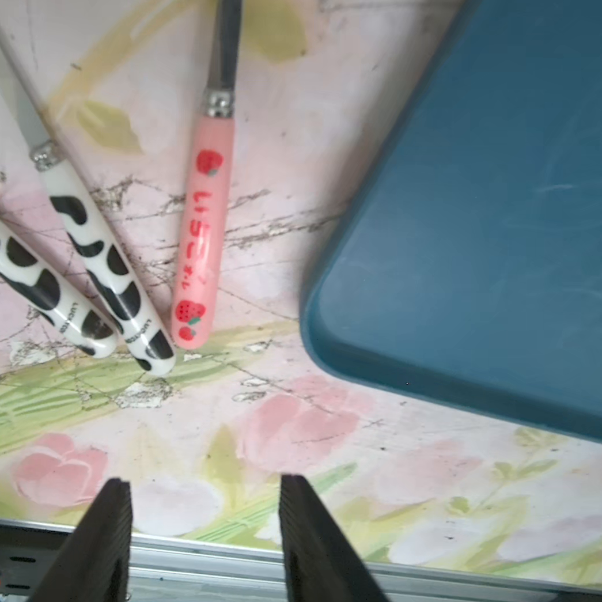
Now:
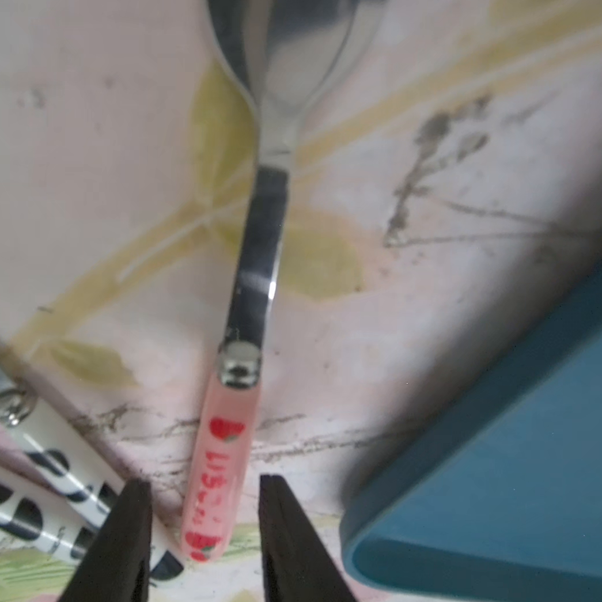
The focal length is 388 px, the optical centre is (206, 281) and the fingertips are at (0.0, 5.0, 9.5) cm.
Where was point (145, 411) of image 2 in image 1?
[146, 184]
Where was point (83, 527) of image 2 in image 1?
[90, 310]
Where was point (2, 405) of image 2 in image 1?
[37, 152]
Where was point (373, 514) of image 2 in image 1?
[320, 274]
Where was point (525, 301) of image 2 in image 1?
[421, 68]
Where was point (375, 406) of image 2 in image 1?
[322, 181]
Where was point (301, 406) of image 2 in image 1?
[266, 181]
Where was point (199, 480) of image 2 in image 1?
[187, 230]
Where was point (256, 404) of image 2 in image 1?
[232, 140]
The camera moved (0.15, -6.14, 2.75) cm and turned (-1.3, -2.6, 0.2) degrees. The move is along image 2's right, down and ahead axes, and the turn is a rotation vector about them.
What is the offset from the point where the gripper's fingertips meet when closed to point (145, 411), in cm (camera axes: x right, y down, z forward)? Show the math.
Match in image 1: (146, 184)
Lens distortion: small
With the camera's turn undone = (146, 184) rotated by (1.3, 2.6, -0.2) degrees = (163, 175)
Shift in y = 175 - 411 = -236 px
Pixels from centre = 175 - 281 = -106 px
Depth = (focal length * move down - pixels from centre * move ahead) / shift = (388 * (-6.14) - (-106) * 2.75) / (-236) = (-2382.32 - (-291.5)) / (-236) = -2090.82 / (-236) = 8.9 cm
Right of the camera ~ -1.4 cm
Down from the camera ~ 2.8 cm
Offset = (right, down, depth) - fingertips = (-1.4, 2.8, 8.9) - (0.0, 5.0, 9.5) = (-1.4, -2.2, -0.6) cm
Is that point where the fingertips would close? no
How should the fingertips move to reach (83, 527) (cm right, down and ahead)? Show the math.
Match in image 1: (90, 310)
Lens distortion: small
With the camera's turn undone = (90, 310) rotated by (1.3, 2.6, -0.2) degrees = (109, 301)
Shift in y = 301 - 527 = -226 px
Pixels from centre = 301 - 281 = 20 px
Depth = (focal length * move down - pixels from centre * move ahead) / shift = (388 * (-6.14) - 20 * 2.75) / (-226) = (-2382.32 - 55) / (-226) = -2437.32 / (-226) = 10.8 cm
Right of the camera ~ -3.4 cm
Down from the camera ~ 6.4 cm
Offset = (right, down, depth) - fingertips = (-3.4, 6.4, 10.8) - (0.0, 5.0, 9.5) = (-3.4, 1.4, 1.3) cm
Is that point where the fingertips would close? maybe
